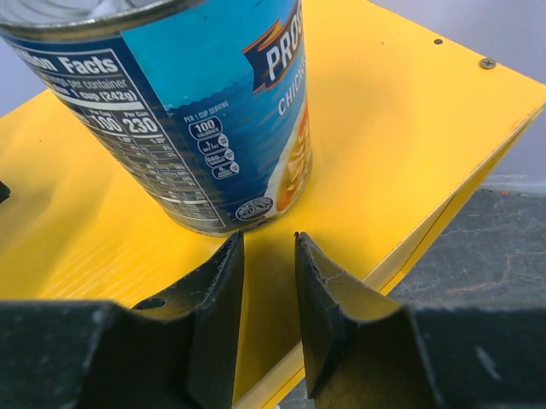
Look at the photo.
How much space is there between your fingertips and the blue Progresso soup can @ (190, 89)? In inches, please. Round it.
3 inches
